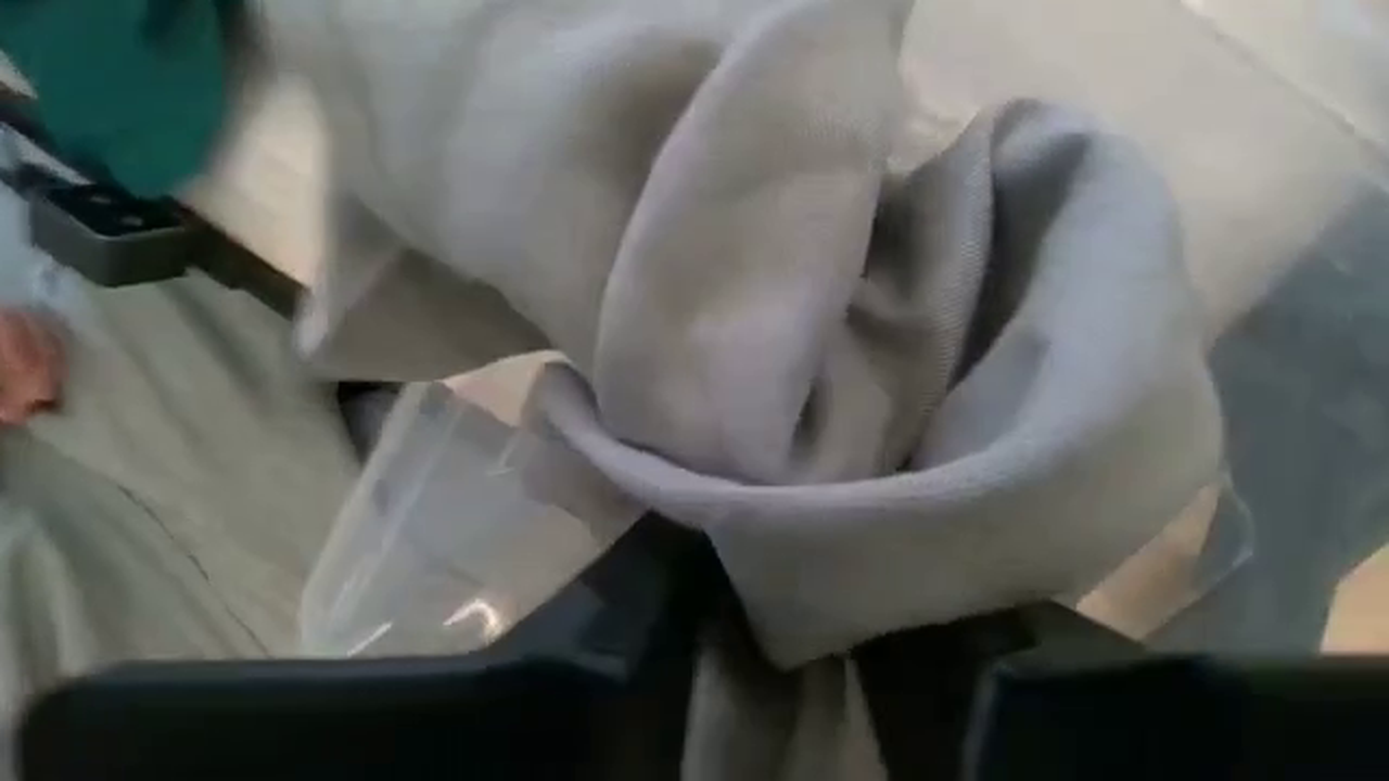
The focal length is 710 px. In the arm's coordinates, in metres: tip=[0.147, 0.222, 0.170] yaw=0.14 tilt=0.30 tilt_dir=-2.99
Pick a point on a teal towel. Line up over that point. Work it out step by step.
Teal towel: at (118, 57)
Going straight down, the gripper lands at: (773, 513)
Error right in the picture ≈ -0.330 m
Error up in the picture ≈ 0.086 m
Picture right, in the arm's axes = (cos(yaw), sin(yaw)) = (cos(0.14), sin(0.14)) = (0.990, 0.140)
Picture up, in the arm's axes = (-sin(yaw), cos(yaw)) = (-0.140, 0.990)
Move = error right × picture right + error up × picture up = -0.330 × (0.990, 0.140) + 0.086 × (-0.140, 0.990) = (-0.339, 0.039) m
New position = tip + move = (0.147, 0.222) + (-0.339, 0.039) = (-0.192, 0.261) m
Distance to move = √((-0.339)² + 0.039²) = 0.341 m
Already lined up (within 0.02 m)? 0.341 ≥ 0.02, so no
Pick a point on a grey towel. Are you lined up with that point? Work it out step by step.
Grey towel: at (884, 380)
Going straight down, the gripper lands at: (773, 513)
Error right in the picture ≈ 0.015 m
Error up in the picture ≈ 0.026 m
Picture right, in the arm's axes = (cos(yaw), sin(yaw)) = (cos(0.14), sin(0.14)) = (0.990, 0.140)
Picture up, in the arm's axes = (-sin(yaw), cos(yaw)) = (-0.140, 0.990)
Move = error right × picture right + error up × picture up = 0.015 × (0.990, 0.140) + 0.026 × (-0.140, 0.990) = (0.011, 0.028) m
New position = tip + move = (0.147, 0.222) + (0.011, 0.028) = (0.158, 0.250) m
Distance to move = √(0.011² + 0.028²) = 0.030 m
Lined up (within 0.02 m)? 0.030 ≥ 0.02, so no
